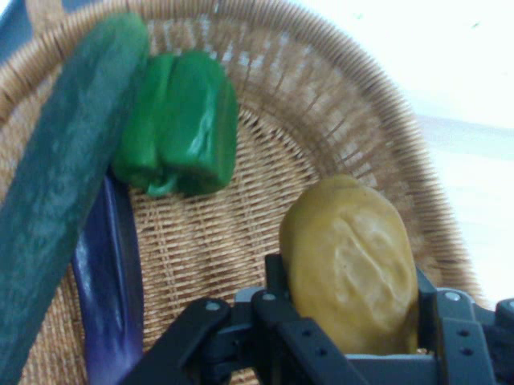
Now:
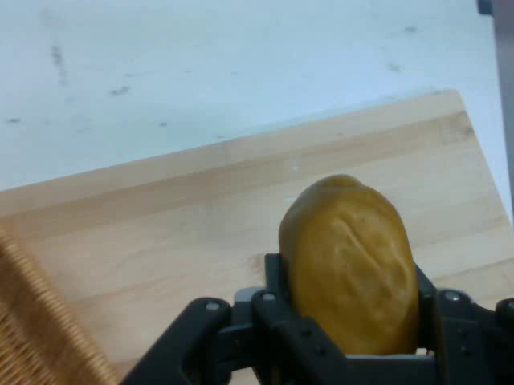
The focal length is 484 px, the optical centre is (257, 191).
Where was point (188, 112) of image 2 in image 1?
out of view
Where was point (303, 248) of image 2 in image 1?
moved
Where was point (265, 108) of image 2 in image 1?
out of view
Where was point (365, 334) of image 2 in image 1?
moved
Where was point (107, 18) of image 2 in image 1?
out of view
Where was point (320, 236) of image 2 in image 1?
moved
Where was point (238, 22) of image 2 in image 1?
out of view
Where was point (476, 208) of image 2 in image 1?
out of view
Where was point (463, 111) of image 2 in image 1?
out of view
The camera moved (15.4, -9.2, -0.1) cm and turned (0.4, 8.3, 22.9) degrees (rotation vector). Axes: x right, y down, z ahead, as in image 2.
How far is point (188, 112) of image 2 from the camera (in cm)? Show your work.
In image 1: out of view, so can't triangulate
Estimated depth ≈ 38.4 cm
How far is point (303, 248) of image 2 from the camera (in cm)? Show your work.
In image 1: it moved, so can't triangulate
Estimated depth ≈ 14.5 cm
